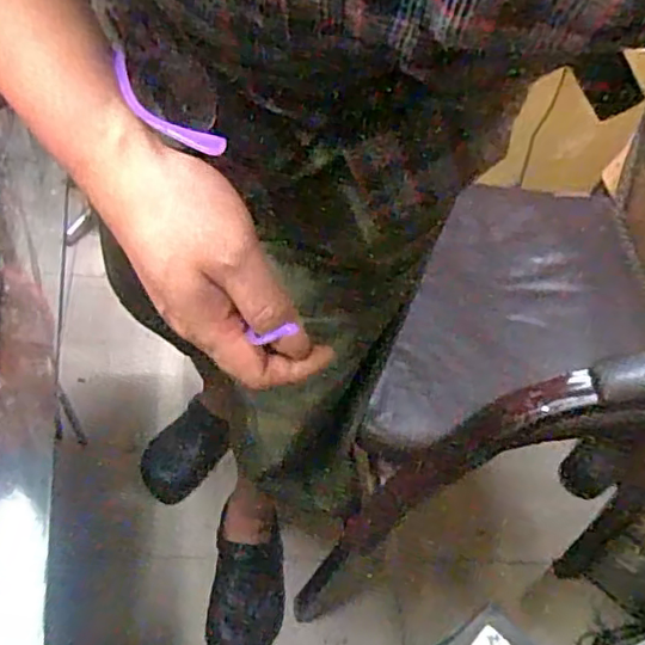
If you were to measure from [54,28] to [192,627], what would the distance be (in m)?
0.976

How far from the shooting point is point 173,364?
4.487 ft

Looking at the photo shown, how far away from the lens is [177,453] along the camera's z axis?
4.099ft

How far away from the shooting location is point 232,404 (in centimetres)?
125.9

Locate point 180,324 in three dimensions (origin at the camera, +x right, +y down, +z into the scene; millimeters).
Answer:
(-74, 1, 353)

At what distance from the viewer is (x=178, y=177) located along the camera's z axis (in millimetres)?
337

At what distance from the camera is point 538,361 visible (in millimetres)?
901

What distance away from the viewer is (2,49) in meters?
0.337

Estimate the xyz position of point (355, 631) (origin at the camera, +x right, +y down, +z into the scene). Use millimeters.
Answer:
(54, 514, 1113)

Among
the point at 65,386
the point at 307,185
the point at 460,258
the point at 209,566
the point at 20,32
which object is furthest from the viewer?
the point at 65,386

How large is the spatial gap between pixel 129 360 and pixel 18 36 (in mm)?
1071

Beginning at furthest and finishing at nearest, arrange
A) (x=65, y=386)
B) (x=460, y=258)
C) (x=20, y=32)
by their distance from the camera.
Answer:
(x=65, y=386)
(x=460, y=258)
(x=20, y=32)

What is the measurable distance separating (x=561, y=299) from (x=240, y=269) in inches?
28.08

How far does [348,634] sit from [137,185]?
3.207ft

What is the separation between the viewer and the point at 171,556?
115.5cm

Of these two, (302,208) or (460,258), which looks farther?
(460,258)

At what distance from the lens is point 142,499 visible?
1220mm

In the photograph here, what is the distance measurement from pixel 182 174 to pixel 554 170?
136.6 cm

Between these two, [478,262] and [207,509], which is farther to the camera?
[207,509]

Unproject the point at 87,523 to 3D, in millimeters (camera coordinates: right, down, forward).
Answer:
(-427, 366, 1184)

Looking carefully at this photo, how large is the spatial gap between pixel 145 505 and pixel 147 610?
0.193m

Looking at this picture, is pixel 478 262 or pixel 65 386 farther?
pixel 65 386

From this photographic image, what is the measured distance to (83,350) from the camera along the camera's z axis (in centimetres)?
133.8
